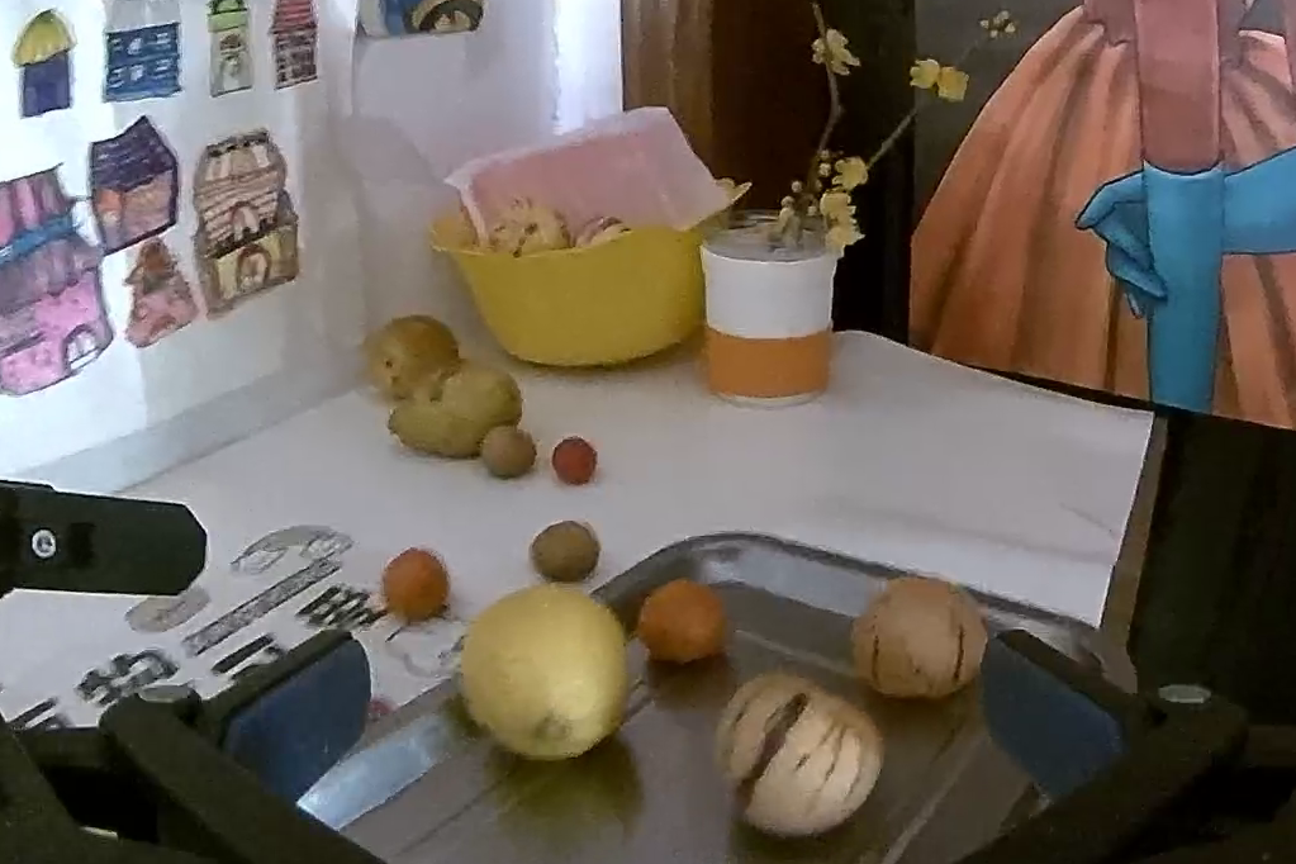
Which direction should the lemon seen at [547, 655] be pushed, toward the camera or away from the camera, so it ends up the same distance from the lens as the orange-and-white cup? away from the camera
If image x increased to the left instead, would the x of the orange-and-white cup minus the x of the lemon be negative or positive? negative
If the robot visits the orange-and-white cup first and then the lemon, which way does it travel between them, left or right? left
